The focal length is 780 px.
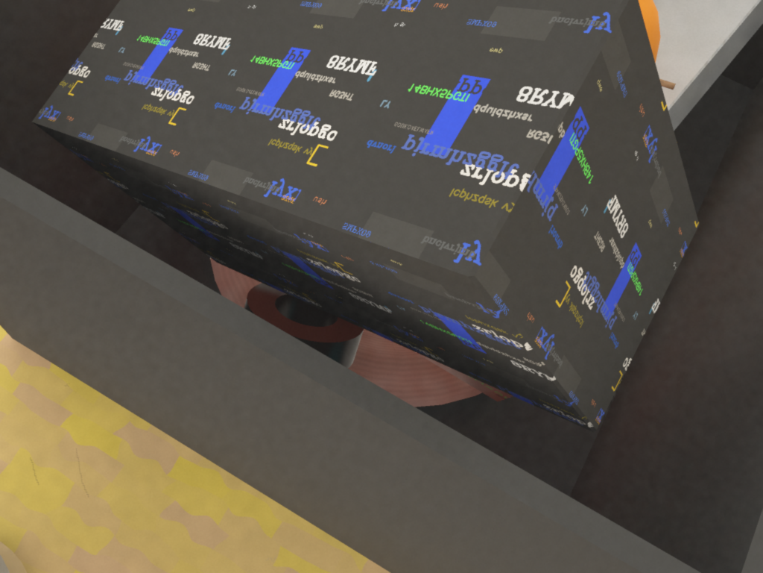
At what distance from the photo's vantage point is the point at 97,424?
1.301 ft

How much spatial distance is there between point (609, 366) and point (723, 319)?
11.4 centimetres

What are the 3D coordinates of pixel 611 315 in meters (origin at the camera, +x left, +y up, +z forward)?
(-0.059, -0.008, 0.199)

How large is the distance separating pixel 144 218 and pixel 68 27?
14.3 centimetres

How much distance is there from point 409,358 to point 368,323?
16.0 centimetres

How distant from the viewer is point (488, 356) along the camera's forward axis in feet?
0.65

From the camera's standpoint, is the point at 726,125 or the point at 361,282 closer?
the point at 361,282

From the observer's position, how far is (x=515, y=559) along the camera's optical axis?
0.23 meters

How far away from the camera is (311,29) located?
20.0 cm

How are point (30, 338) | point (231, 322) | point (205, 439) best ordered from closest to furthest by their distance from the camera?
1. point (231, 322)
2. point (205, 439)
3. point (30, 338)

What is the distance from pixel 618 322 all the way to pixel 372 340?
0.736 feet

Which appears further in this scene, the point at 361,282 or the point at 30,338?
the point at 30,338

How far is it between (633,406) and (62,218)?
27.1 cm

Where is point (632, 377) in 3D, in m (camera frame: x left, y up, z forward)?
(-0.131, -0.047, 0.403)

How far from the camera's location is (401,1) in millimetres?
189

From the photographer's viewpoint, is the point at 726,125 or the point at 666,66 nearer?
the point at 666,66

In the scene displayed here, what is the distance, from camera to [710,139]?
19.90 inches

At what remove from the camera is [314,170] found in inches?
6.91

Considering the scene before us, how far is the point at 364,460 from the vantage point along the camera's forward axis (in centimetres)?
22.4

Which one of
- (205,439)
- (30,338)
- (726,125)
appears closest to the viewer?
(205,439)

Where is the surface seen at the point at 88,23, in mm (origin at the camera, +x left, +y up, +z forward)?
(125, 112, 331)

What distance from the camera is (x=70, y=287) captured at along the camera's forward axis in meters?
0.24

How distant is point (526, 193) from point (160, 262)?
97 millimetres
